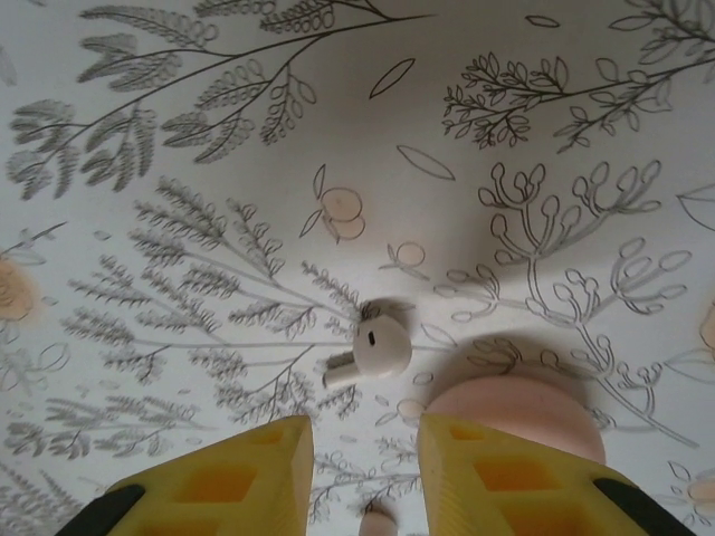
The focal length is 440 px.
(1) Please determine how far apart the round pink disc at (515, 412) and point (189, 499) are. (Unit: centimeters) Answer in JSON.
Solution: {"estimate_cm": 7.7}
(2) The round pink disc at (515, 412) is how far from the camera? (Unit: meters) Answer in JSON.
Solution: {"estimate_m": 0.107}
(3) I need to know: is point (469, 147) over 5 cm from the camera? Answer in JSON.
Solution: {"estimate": true}
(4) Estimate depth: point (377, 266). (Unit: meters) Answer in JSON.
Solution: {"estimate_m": 0.109}
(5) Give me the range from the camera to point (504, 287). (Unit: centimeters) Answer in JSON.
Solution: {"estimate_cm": 10.6}
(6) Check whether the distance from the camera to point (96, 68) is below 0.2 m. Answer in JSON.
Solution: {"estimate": true}
